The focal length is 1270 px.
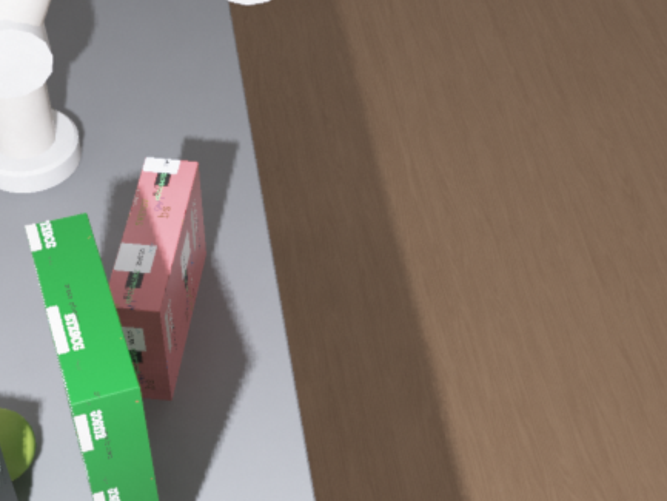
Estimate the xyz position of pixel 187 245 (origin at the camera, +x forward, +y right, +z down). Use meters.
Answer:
(1.341, -0.154, -0.005)

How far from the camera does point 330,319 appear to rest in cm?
244.4

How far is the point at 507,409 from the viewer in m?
2.311

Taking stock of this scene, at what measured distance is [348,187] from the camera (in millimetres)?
2683

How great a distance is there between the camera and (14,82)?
1417 mm

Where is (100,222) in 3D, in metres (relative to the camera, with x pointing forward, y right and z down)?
(1.502, -0.273, -0.032)

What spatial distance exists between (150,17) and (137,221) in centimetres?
54.4

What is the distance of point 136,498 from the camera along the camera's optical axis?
43.36 inches

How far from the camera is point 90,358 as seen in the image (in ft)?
3.302

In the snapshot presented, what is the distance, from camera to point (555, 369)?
2.373 metres

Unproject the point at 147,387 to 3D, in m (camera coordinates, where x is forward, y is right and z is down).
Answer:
(1.321, -0.193, 0.142)

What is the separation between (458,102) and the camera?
9.414ft

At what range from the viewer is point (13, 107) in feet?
4.793
